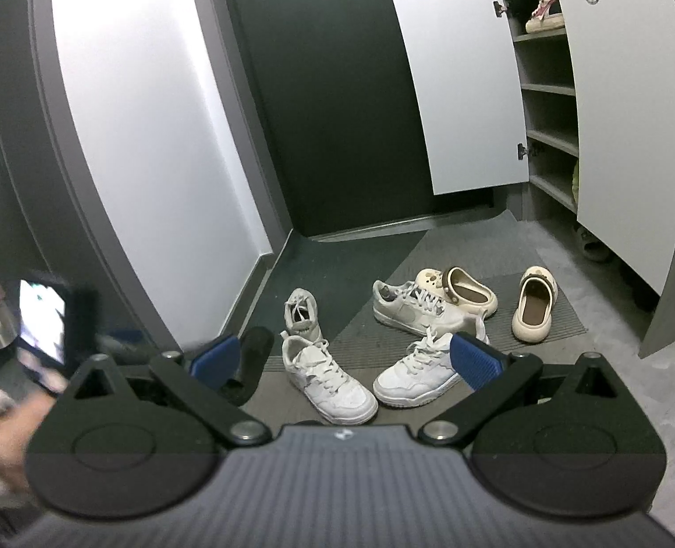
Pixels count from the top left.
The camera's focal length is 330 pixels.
Between the grey-white sneaker seen at [413, 309] and the black slide seen at [251, 359], how far is it in cm? Return JSON.
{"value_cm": 43.8}
Looking at this photo, what's the depth of the ribbed mat seen at [561, 319] in cm? Return JSON.
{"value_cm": 70.0}
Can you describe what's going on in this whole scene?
Several white sneakers and a pair of cream clogs are scattered on a grey mat in front of a dark door. A white cabinet with shelves stands open on the right, and a blurry hand is near a lit screen on the left. Black gripper parts with blue pads fill the bottom of the view.
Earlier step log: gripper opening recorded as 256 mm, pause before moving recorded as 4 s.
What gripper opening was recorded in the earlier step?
256 mm
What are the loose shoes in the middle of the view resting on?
They are resting on a grey mat on the floor.
What is the distance between the camera and the shoe cabinet seen at [548, 129] in cm? Return JSON.
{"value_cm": 90.1}
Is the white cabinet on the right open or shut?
The cabinet is open, with its shelves showing.
Report the depth value at the grey-white sneaker seen at [413, 309]. Use cm. Return JSON.
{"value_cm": 80.1}
